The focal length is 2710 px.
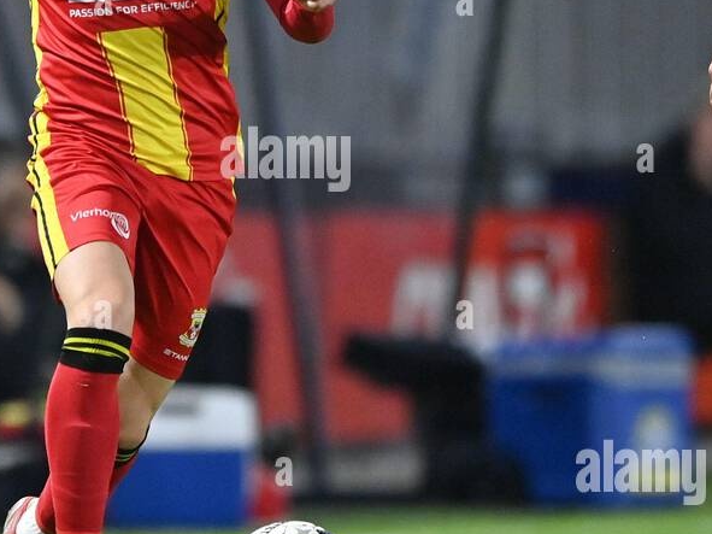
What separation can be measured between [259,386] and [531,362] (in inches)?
64.0

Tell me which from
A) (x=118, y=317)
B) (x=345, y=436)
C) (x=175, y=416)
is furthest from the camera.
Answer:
(x=345, y=436)

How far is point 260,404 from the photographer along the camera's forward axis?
1464cm

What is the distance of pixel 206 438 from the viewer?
40.5 ft

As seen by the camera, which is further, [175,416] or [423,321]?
[423,321]

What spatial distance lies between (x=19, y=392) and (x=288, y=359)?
2.45 metres

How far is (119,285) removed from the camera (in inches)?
255

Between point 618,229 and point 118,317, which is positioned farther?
point 618,229

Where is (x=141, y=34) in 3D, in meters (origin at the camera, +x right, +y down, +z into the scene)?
(-0.54, -0.59, 6.83)

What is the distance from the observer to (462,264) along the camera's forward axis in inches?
597

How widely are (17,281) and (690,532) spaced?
3420mm

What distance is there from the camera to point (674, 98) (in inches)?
694

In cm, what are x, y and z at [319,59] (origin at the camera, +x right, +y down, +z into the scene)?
(-20, -116, 1517)

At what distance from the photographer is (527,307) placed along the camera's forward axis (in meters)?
16.1

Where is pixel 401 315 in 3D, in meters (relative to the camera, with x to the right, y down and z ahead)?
(0.26, 0.27, 15.40)

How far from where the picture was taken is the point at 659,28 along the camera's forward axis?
17.6 m

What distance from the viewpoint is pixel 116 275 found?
6.50 metres

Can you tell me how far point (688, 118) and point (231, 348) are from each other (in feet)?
11.7

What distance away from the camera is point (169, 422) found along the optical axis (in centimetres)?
1225

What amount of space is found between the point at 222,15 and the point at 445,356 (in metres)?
7.14

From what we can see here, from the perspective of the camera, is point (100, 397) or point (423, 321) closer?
point (100, 397)

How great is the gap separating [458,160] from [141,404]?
29.0 ft

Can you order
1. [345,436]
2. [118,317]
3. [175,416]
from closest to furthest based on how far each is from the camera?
[118,317] → [175,416] → [345,436]
